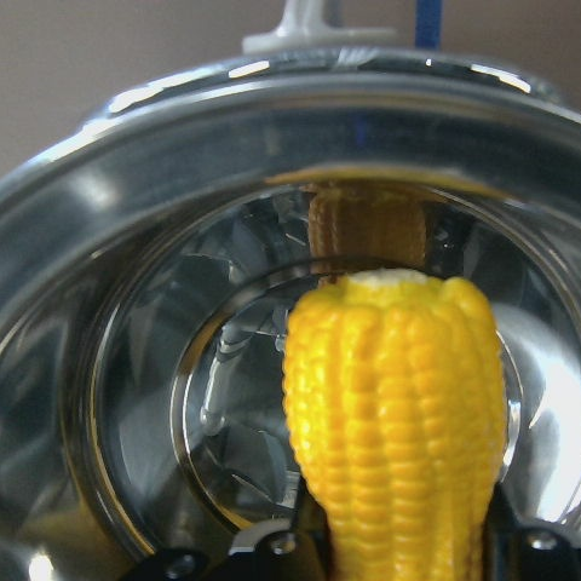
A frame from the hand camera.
Distance of the corn at (393, 402) from the gripper fingertips?
Approximately 2.4 in.

